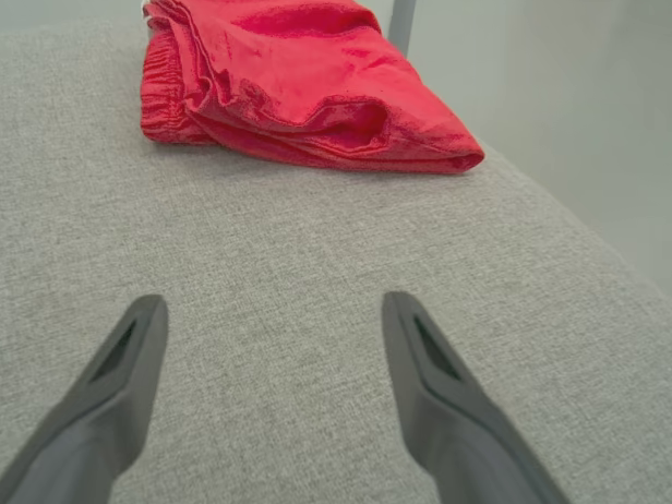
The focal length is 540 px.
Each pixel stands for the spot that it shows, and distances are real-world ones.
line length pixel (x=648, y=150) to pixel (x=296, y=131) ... 47.9 inches.
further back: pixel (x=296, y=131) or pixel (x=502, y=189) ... Pixel (x=502, y=189).
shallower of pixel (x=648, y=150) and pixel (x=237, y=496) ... Pixel (x=237, y=496).
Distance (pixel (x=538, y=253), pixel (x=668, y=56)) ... 69.2 inches.
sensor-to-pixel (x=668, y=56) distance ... 66.2 inches.
